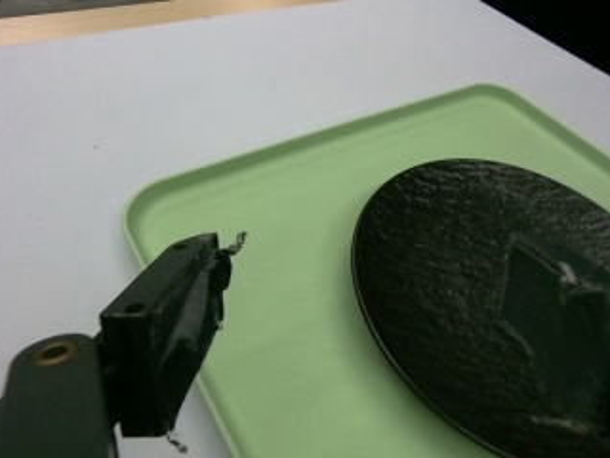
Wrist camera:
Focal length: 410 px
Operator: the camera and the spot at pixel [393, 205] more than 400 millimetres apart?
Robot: no
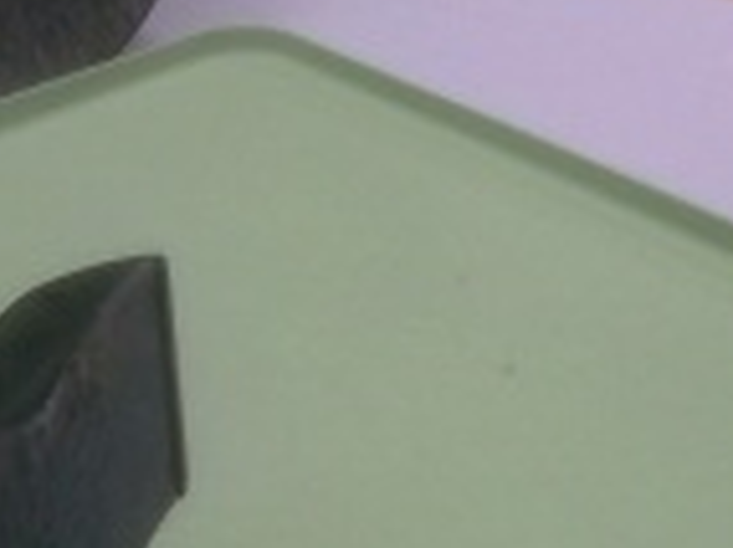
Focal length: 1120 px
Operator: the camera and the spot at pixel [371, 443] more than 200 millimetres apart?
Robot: yes
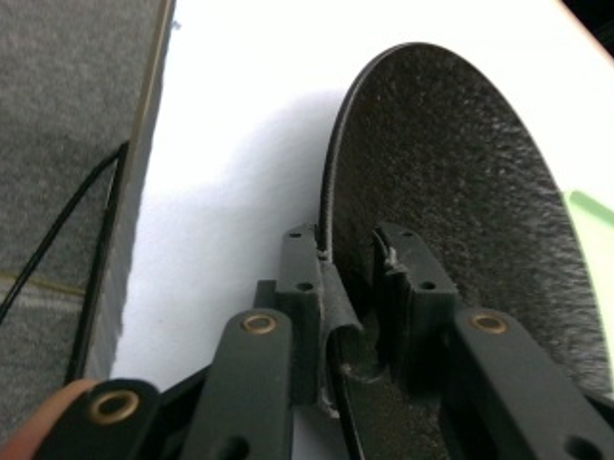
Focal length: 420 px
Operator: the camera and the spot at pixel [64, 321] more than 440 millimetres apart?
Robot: yes
